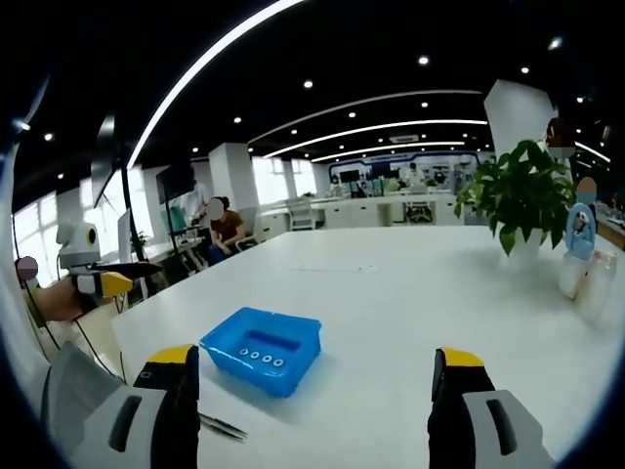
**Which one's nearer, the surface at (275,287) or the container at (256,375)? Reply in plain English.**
The surface at (275,287) and the container at (256,375) differ in depth, and the closer of them is the container at (256,375).

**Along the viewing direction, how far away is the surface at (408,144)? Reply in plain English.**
From where the picture was taken, the surface at (408,144) is about 4.68 metres away.

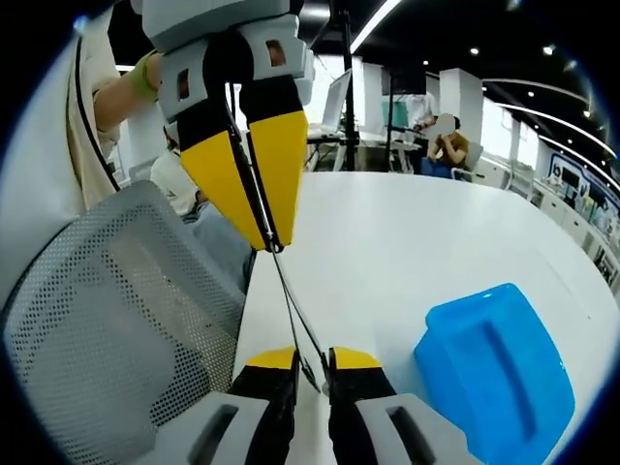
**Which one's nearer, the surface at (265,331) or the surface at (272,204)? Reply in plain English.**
The surface at (265,331) and the surface at (272,204) differ in depth, and the closer of them is the surface at (272,204).

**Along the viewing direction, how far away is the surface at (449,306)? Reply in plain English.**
From where the picture was taken, the surface at (449,306) is about 0.12 metres away.

